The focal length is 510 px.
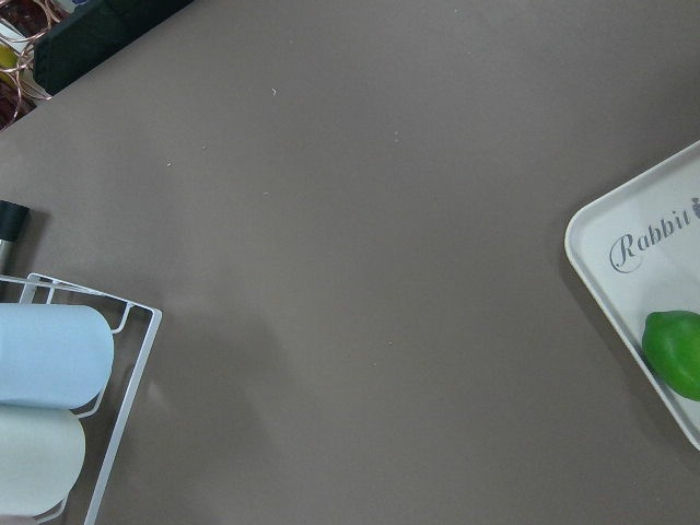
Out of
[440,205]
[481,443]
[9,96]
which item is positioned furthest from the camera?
[9,96]

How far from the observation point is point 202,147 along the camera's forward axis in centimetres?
47.1

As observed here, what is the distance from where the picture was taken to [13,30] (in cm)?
55.8

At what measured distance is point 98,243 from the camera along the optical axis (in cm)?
47.0

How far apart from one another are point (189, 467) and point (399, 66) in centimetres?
39.3

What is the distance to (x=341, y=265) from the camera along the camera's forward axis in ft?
1.43

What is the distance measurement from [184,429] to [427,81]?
368 millimetres

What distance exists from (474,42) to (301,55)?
0.514 ft

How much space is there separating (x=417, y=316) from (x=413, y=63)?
22.6cm

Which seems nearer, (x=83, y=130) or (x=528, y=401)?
(x=528, y=401)

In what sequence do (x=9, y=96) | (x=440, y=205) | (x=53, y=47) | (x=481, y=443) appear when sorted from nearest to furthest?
(x=481, y=443) → (x=440, y=205) → (x=53, y=47) → (x=9, y=96)

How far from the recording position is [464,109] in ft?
1.45

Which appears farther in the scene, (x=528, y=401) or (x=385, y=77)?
(x=385, y=77)

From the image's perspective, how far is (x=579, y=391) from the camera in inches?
15.50

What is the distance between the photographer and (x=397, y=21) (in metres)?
0.47

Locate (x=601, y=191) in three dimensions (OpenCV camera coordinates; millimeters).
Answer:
(205, -60, 416)

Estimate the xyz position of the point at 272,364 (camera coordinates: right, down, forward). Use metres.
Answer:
(-0.066, 0.084, 0.430)

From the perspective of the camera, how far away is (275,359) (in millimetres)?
430

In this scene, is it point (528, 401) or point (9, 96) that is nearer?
point (528, 401)

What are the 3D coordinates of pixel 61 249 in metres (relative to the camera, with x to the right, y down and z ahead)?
(-0.269, -0.015, 0.474)

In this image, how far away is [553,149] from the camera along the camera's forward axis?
427 millimetres

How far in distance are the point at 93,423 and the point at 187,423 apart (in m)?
0.09

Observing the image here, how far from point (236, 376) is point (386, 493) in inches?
6.09
